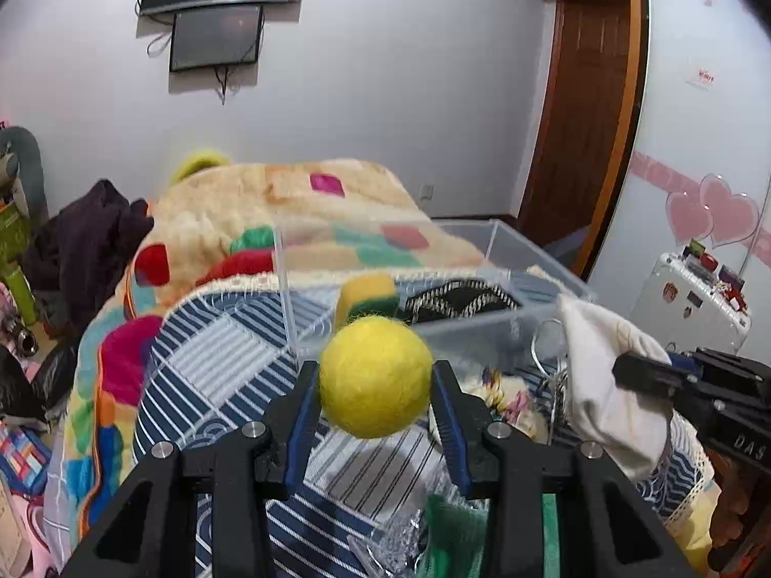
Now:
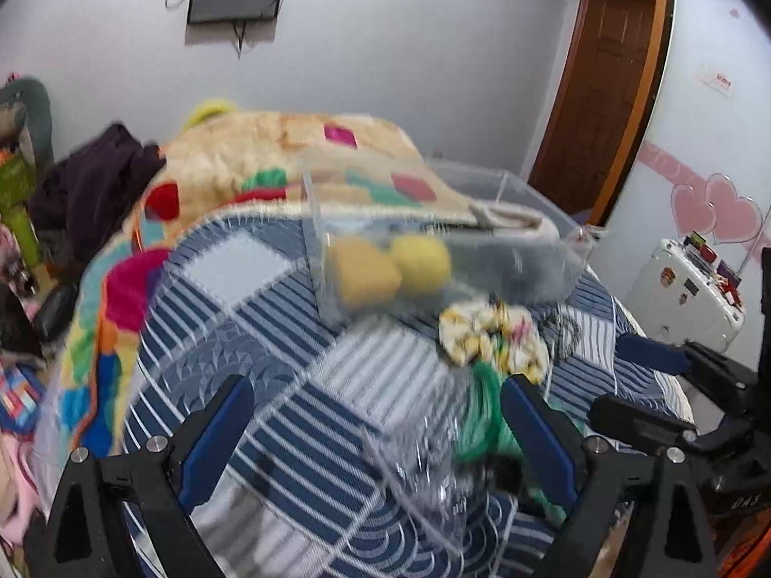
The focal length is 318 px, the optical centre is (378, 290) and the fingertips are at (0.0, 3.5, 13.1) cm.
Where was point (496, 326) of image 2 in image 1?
[491, 404]
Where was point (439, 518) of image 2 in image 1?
out of view
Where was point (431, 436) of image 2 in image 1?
[420, 538]
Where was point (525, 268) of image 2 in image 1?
[521, 333]
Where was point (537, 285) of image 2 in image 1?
[535, 346]
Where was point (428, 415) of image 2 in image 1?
[417, 517]
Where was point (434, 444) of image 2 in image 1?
[423, 545]
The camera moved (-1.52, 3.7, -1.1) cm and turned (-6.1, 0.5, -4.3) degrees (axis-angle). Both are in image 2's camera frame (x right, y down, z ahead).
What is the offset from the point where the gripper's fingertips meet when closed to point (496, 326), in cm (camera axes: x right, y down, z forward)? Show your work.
In image 1: (491, 404)
Lens distortion: too large to triangulate
Estimated depth ≈ 22.8 cm
Right of the camera ≈ 9.0 cm
Down from the camera ≈ 2.7 cm
From the fingertips = (right, down, depth) − fingertips = (9.0, 2.7, 22.8) − (0.0, 3.5, 13.1) = (9.0, -0.8, 9.7) cm
Would closing now pinch that exact spot? no
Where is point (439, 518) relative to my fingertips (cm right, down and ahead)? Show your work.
In image 1: out of view, so can't triangulate
Estimated depth ≈ 11.2 cm
Right of the camera ≈ 2.7 cm
Down from the camera ≈ 10.1 cm
From the fingertips = (right, down, depth) − fingertips = (2.7, 10.1, 11.2) − (0.0, 3.5, 13.1) = (2.7, 6.6, -1.9) cm
Would closing now pinch that exact spot? no
